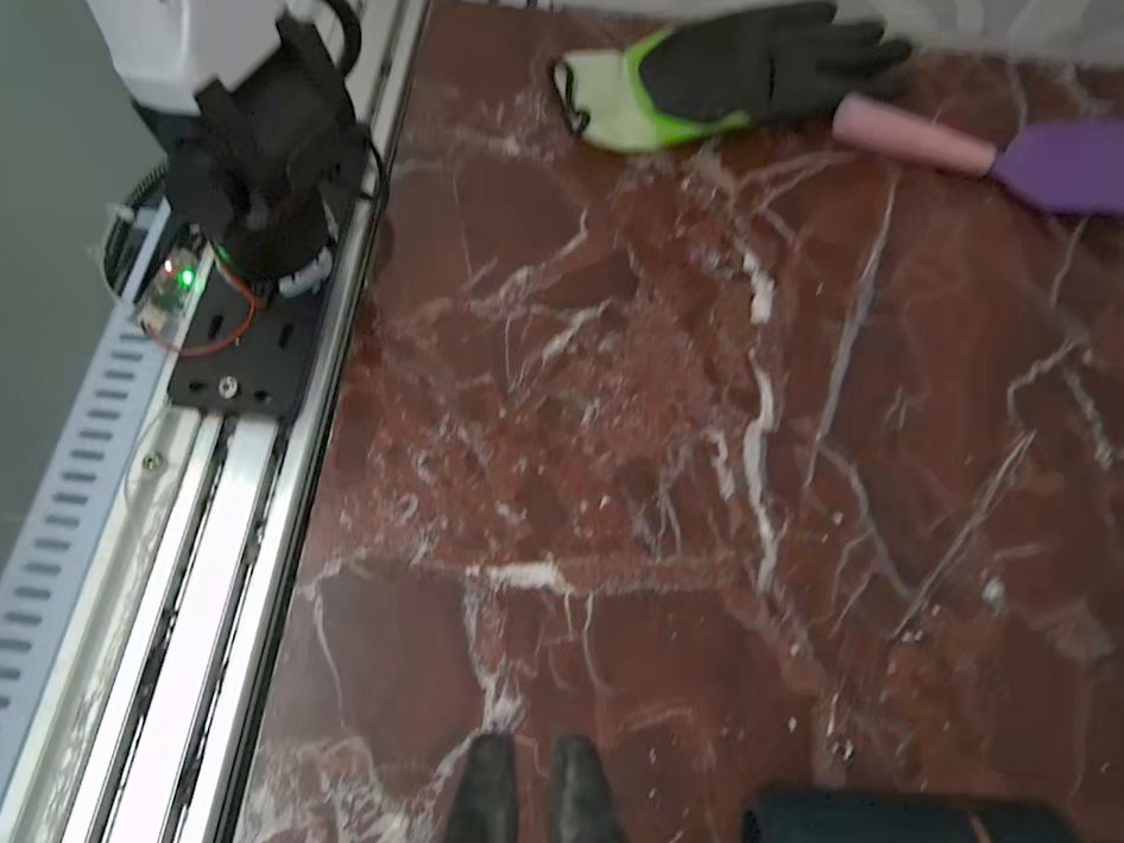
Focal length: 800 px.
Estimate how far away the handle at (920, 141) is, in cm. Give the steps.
True size ≈ 10.6 cm
Opposite edges: (835, 113), (992, 165)
Apparent size = √((992 − 835)² + (165 − 113)²) = 165 px
Distance from the camera = focal length × true size ÷ apparent size = 800 × 10.6 ÷ 165 = 51.4 cm
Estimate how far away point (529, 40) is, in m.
0.575
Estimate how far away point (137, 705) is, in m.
0.363
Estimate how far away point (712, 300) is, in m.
0.473
